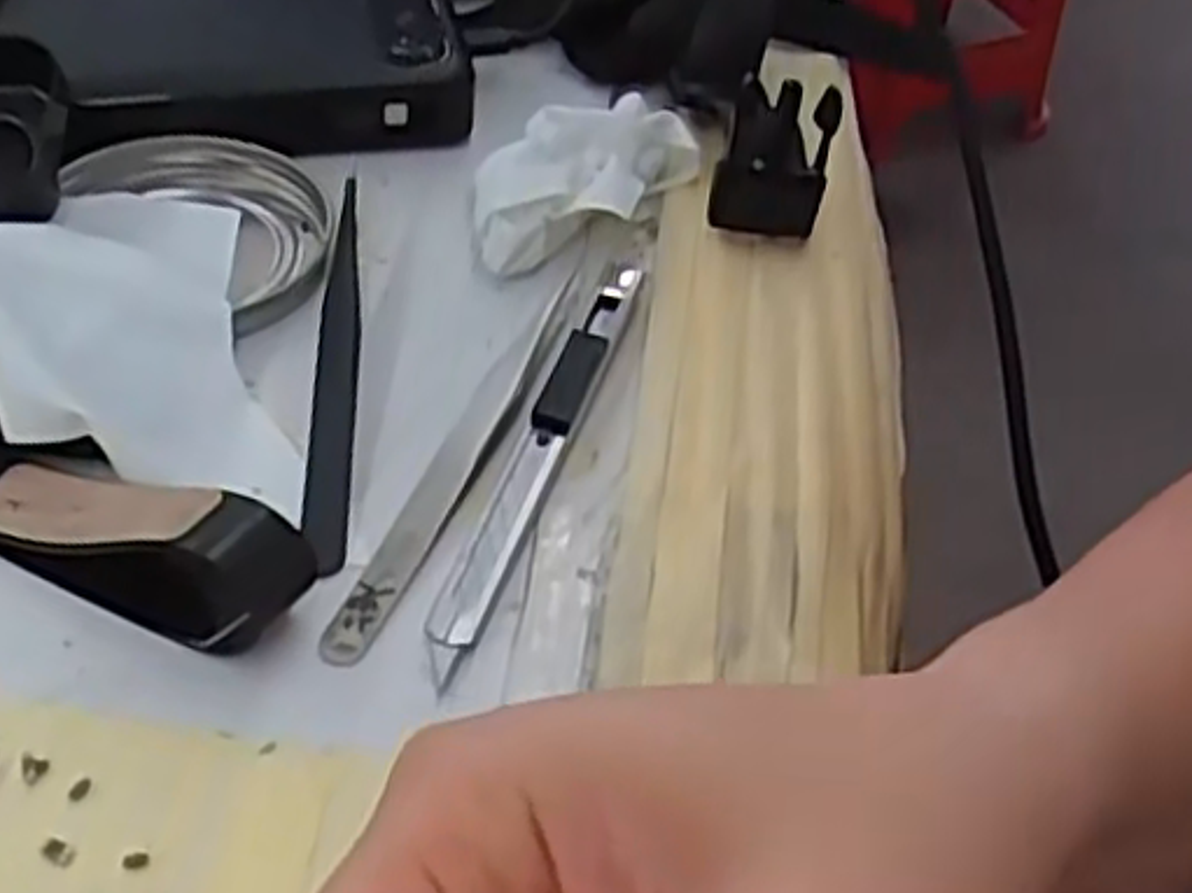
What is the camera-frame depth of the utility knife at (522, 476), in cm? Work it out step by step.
Opposite edges: (637, 262), (431, 673)
Physical span across the line of sight ≈ 10.8 cm
Apparent span = sqrt((637 - 431)^2 + (673 - 262)^2) = 460 px
Focal length ≈ 1400 px
Distance = focal length * physical span / apparent span = 1400 * 10.8 / 460 = 32.9 cm
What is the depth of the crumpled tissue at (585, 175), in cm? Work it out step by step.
Opposite edges: (472, 229), (691, 126)
Physical span across the line of sight ≈ 6.8 cm
Apparent span = sqrt((691 - 472)^2 + (229 - 126)^2) = 242 px
Distance = focal length * physical span / apparent span = 1400 * 6.8 / 242 = 39.3 cm
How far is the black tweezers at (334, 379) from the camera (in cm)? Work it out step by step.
Opposite edges: (349, 179), (321, 579)
Physical span across the line of sight ≈ 9.6 cm
Apparent span = sqrt((349 - 321)^2 + (579 - 179)^2) = 401 px
Distance = focal length * physical span / apparent span = 1400 * 9.6 / 401 = 33.5 cm
